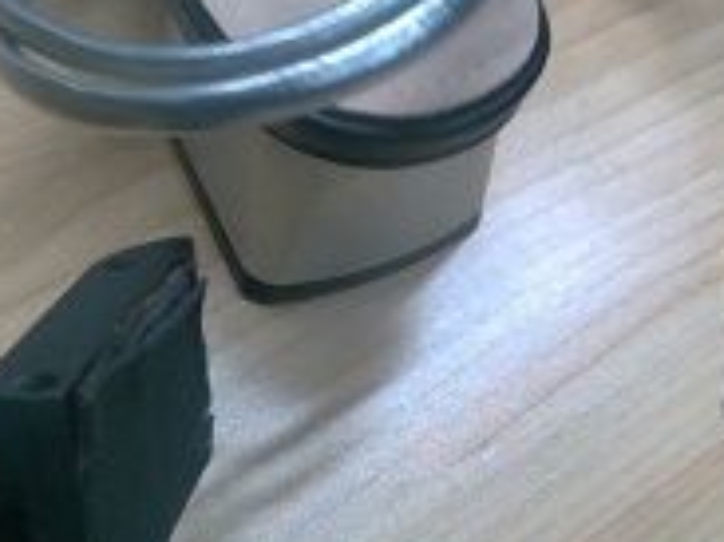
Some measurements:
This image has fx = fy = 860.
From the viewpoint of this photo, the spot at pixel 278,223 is 14 centimeters away.
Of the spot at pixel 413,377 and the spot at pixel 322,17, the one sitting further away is the spot at pixel 413,377.
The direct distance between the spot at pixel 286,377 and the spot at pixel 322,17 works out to 7 centimeters.
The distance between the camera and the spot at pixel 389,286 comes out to 16 centimeters.
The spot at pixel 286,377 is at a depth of 15 centimeters.
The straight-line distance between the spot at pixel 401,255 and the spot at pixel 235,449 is 4 centimeters.
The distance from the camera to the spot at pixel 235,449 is 14 centimeters.
